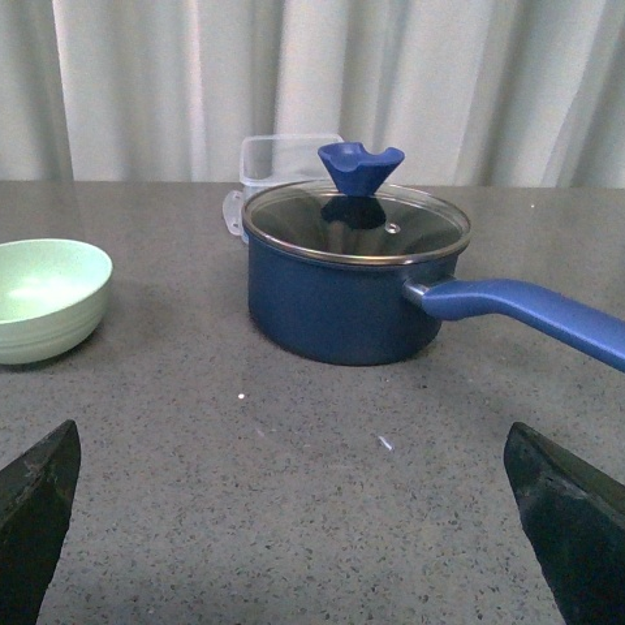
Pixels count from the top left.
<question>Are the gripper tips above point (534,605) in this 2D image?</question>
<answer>yes</answer>
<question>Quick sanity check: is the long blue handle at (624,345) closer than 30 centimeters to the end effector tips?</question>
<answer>yes</answer>
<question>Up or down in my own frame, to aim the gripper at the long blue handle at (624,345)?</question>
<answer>down</answer>
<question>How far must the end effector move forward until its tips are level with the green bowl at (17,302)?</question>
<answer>30.6 centimeters</answer>
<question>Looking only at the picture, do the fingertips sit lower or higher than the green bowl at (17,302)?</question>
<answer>lower</answer>
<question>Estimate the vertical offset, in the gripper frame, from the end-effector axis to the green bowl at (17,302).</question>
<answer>down: 13.6 centimeters</answer>
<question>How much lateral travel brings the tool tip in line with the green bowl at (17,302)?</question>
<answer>left: 19.5 centimeters</answer>
